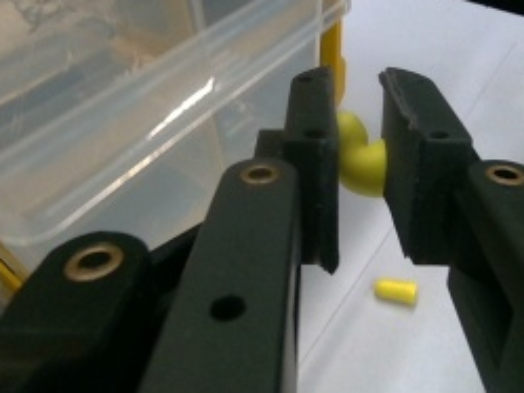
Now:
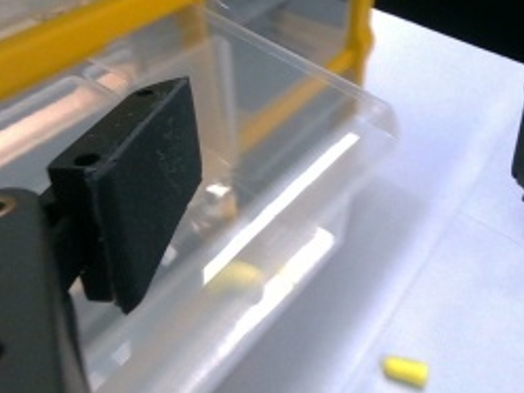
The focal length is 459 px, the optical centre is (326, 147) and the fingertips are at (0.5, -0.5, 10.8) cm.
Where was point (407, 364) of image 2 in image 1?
[397, 284]
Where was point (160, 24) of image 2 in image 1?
out of view
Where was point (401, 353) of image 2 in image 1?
[391, 276]
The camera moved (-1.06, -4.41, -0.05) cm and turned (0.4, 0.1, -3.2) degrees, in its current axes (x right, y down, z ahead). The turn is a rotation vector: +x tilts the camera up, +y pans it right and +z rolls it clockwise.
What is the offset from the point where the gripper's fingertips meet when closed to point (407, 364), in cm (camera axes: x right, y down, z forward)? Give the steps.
Same point in image 1: (397, 284)
Lens distortion: small
Corrected for the turn = (397, 284) rotated by (-0.4, -0.1, 3.2) degrees = (388, 291)
Shift in y = 291 - 364 = -73 px
Pixels from centre = 291 - 147 = 144 px
Depth = (focal length · move down - pixels from centre · move ahead) / shift = (459 · (-4.41) - 144 · (-0.05)) / (-73) = (-2024.19 - (-7.2)) / (-73) = -2016.99 / (-73) = 27.6 cm
Right of the camera = (x - centre x) · depth / focal length = (407 - 326) · 27.6 / 459 = 4.9 cm
Down from the camera = (y - centre y) · depth / focal length = (364 - 147) · 27.6 / 459 = 13.0 cm
From the fingertips = (right, down, depth) - fingertips = (4.9, 13.0, 27.6) - (0.5, -0.5, 10.8) = (4.4, 13.5, 16.8) cm
Between the fingers? no
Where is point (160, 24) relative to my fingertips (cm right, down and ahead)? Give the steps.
Same point in image 1: out of view, so can't triangulate
Depth ≈ 18.6 cm
Right of the camera = (x - centre x) · depth / focal length = (160 - 326) · 18.6 / 459 = -6.7 cm
Down from the camera = (y - centre y) · depth / focal length = (24 - 147) · 18.6 / 459 = -5.0 cm
From the fingertips = (right, down, depth) - fingertips = (-6.7, -5.0, 18.6) - (0.5, -0.5, 10.8) = (-7.2, -4.5, 7.8) cm
Between the fingers? no
